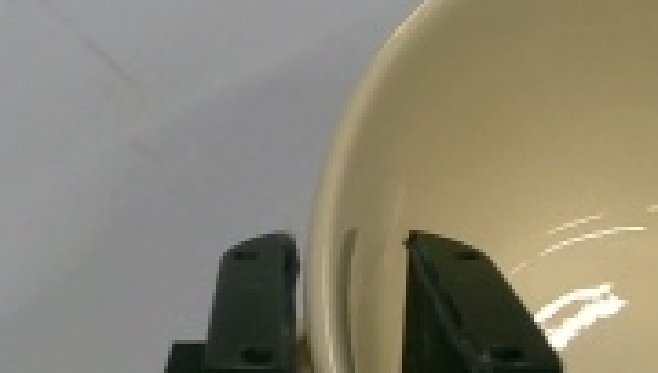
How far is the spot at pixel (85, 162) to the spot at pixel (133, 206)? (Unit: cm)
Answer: approx 1.6 centimeters
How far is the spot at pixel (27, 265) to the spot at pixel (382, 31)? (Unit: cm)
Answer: approx 9.7 centimeters
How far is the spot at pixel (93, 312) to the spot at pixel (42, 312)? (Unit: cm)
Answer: approx 1.0 centimeters
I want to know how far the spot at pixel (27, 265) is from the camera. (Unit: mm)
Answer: I'd say 153 millimeters.
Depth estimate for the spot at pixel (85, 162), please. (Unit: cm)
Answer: Its depth is about 16.7 centimeters.
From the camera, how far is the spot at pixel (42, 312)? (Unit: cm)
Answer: The camera is 14.7 centimeters from the spot at pixel (42, 312).
